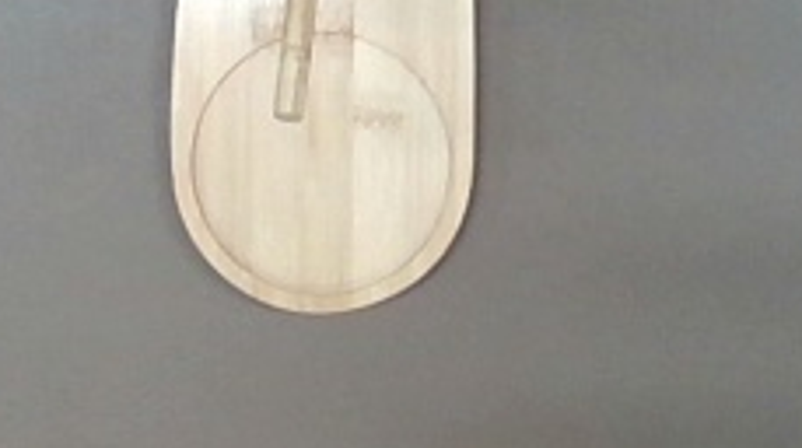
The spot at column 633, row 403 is 0.000 m above the table.
